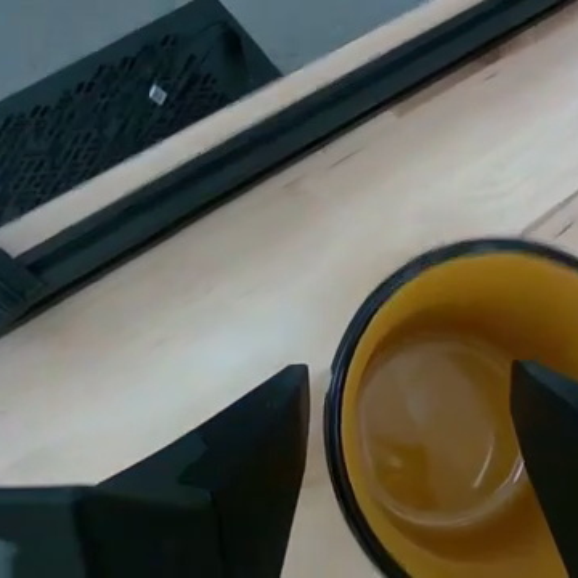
(1) If the picture were gradually cropped from its right side, which of the mug at <485, 434> or the black rail at <166, 182> would survive longer?
Solution: the black rail
(2) If the gripper were lined up over the black rail at <166, 182> but meant to reach the mug at <485, 434>, which way should it shift in the image, left or right?
Solution: right
